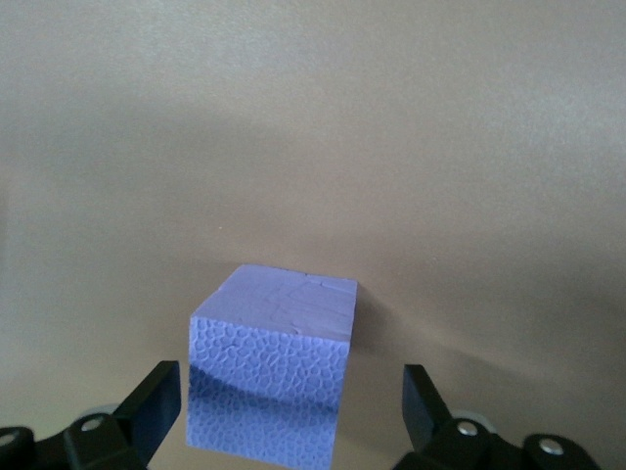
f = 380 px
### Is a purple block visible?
yes

